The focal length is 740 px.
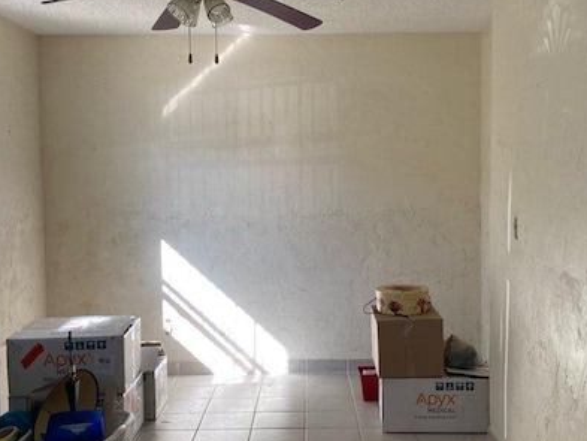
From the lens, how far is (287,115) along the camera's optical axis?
5.35 meters

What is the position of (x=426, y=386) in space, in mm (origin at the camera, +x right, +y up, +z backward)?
(749, -933, -4155)

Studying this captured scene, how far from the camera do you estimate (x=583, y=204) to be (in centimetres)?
252

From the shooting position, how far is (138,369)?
14.3ft

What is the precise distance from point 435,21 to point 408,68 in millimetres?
524

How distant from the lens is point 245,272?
5455 millimetres

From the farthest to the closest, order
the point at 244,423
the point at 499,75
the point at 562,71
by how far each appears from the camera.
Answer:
1. the point at 244,423
2. the point at 499,75
3. the point at 562,71

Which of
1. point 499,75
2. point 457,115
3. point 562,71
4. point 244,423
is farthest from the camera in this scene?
point 457,115

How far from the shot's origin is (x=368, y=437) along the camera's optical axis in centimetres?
413

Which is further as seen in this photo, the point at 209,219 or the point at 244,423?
the point at 209,219

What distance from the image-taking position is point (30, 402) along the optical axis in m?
3.81

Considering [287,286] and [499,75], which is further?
[287,286]

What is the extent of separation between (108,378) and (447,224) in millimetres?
2666

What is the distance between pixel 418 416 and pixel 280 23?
8.44 feet

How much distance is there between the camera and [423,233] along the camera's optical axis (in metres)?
5.39

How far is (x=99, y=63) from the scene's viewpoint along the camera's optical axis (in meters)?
5.37

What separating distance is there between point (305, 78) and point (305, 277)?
4.72ft

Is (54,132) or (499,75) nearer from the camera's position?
(499,75)

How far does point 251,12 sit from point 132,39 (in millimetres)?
1249

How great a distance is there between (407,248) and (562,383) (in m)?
2.67

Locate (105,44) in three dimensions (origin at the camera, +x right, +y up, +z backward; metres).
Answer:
(-1.34, 1.26, -5.35)

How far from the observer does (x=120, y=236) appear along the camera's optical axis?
5.47 m

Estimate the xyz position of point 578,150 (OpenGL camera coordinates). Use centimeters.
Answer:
(100, 25, -257)
